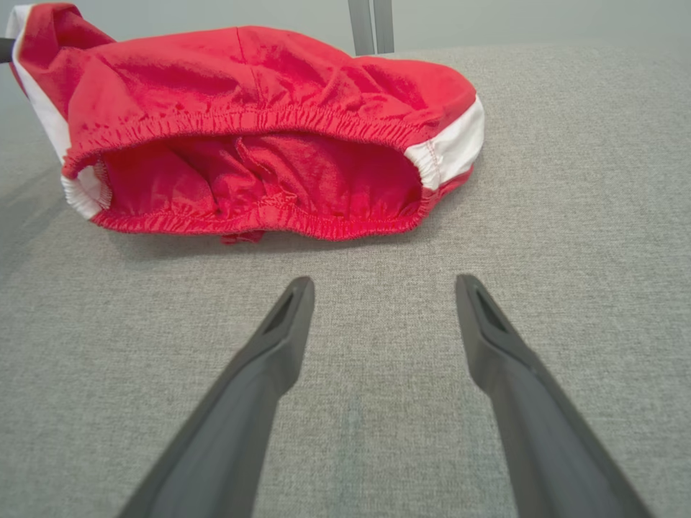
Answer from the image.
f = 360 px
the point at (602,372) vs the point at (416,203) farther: the point at (416,203)
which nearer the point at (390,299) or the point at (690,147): the point at (390,299)
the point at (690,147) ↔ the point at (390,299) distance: 22 cm
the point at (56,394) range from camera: 18 cm
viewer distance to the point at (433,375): 15 cm
